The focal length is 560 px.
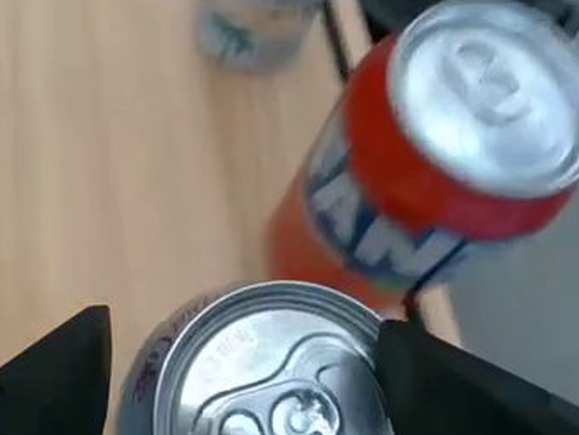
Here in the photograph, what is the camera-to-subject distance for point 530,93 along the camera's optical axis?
130mm

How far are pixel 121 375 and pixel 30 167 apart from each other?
9.1 cm

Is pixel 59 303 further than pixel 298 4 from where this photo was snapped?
No

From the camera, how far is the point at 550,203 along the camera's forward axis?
14.7cm

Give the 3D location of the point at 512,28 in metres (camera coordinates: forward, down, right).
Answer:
(0.136, -0.042, 0.049)

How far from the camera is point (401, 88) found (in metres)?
0.14

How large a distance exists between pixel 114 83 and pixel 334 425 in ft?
0.61

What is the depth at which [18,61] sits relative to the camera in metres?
0.23

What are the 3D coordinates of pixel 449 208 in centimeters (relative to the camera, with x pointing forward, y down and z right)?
(14.6, -0.2, 3.9)

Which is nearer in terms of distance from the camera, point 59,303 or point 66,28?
point 59,303

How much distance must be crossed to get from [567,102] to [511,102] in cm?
1.4

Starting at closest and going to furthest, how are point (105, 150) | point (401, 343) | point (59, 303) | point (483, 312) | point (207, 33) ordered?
point (401, 343)
point (59, 303)
point (105, 150)
point (207, 33)
point (483, 312)

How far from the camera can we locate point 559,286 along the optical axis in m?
1.20

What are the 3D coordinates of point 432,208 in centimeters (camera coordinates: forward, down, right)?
(14.8, -0.2, 3.5)

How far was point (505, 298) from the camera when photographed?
1156 millimetres

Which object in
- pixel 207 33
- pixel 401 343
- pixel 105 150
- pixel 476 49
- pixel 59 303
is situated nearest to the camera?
pixel 401 343

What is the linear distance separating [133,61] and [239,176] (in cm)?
7.0

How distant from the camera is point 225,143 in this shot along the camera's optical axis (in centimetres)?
23.9

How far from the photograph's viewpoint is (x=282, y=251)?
21.5 centimetres

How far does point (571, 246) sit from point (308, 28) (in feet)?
3.73

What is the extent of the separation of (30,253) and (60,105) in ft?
0.21

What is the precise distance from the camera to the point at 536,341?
44.82 inches

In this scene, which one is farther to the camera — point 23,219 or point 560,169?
point 23,219
